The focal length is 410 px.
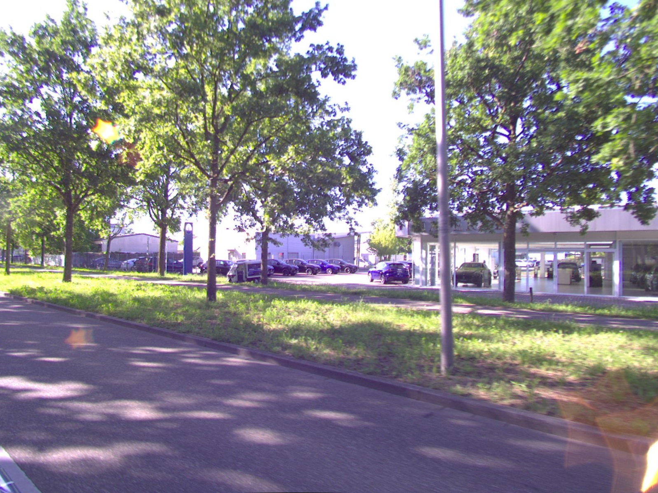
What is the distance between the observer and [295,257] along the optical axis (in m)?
54.8

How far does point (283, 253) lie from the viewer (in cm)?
5306

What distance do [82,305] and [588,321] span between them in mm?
12844

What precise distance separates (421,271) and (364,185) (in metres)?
17.4

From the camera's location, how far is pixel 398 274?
101ft

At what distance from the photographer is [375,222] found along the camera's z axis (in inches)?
2671

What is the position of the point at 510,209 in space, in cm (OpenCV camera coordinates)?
(607, -120, 1430)

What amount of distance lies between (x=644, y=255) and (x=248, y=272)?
36.8 metres

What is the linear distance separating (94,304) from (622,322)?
1337 centimetres

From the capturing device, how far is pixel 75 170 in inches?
631

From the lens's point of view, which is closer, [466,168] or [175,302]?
[175,302]

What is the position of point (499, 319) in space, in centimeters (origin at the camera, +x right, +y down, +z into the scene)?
(366, 152, 920)

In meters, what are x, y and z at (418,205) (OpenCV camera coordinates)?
(3.14, -1.42, 14.75)

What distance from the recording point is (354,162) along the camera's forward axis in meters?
13.7

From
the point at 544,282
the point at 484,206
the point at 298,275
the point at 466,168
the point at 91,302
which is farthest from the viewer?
the point at 298,275

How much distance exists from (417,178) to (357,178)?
318 cm

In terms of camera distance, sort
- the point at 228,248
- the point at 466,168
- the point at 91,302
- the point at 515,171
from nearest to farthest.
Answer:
the point at 515,171
the point at 91,302
the point at 466,168
the point at 228,248

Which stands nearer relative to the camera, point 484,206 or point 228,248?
point 484,206

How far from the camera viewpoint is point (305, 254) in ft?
184

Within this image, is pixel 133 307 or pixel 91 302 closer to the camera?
pixel 133 307

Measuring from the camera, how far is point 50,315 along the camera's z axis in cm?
1036

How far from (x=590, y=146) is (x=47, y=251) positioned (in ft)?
227

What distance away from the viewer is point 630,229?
2176 cm
